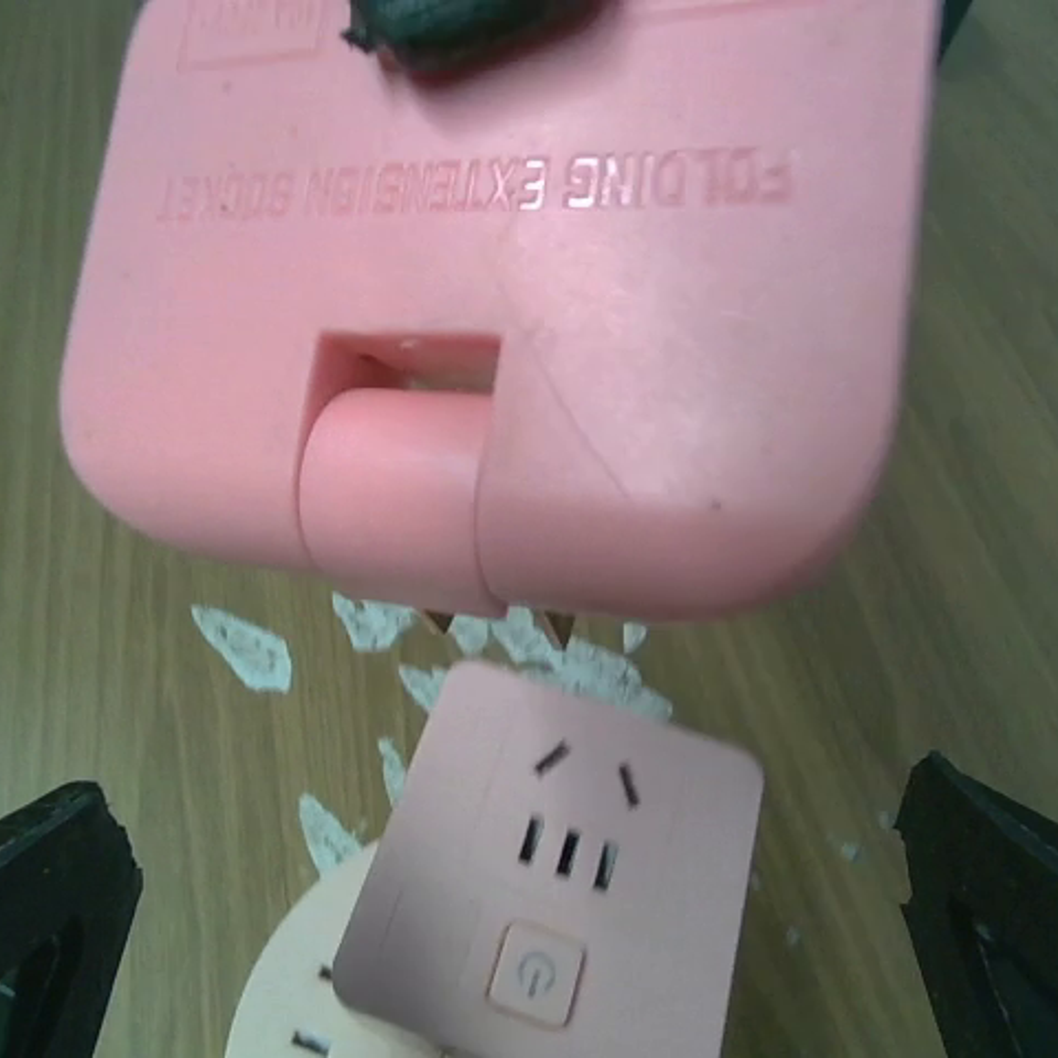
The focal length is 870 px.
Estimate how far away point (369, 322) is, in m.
0.062
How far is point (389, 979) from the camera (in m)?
0.127
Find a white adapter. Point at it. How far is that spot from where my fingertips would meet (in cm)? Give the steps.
Where the fingertips would meet: pixel (517, 828), depth ≈ 9.6 cm
White adapter: pixel (549, 909), depth ≈ 13.4 cm
Ahead = object depth - fingertip depth = 13.4 - 9.6 = 3.8 cm
Right of the fingertips ≈ 0.5 cm
Down from the fingertips ≈ 2.6 cm
Straight-line distance = √(ahead² + right² + down²) = √(3.8² + 0.5² + 2.6²) = 4.6 cm
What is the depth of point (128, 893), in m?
0.094
